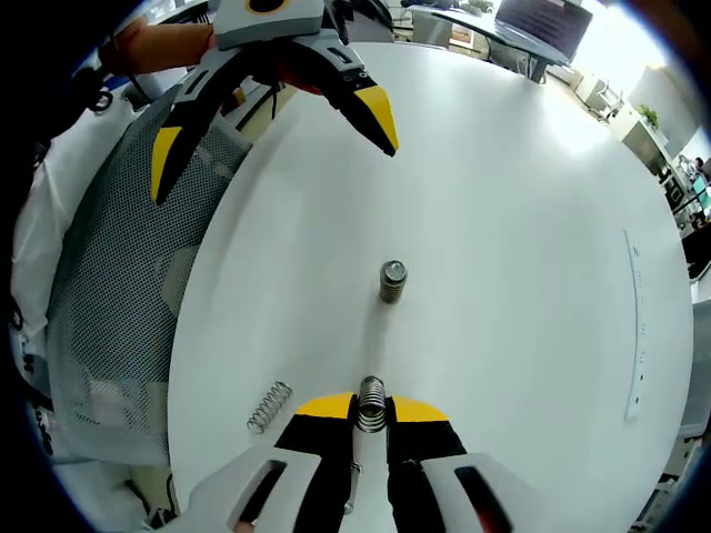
Is the gap between the camera and the sprung pin at 391,281 smaller than 22 cm? Answer yes or no.
Yes
How far from the camera would you say the gripped spring at 372,391 is? Reply in plain English.
The depth is 11.6 cm.
Depth to the loose spring at 268,408, please. Reply in plain English.
About 16.1 cm from the camera.
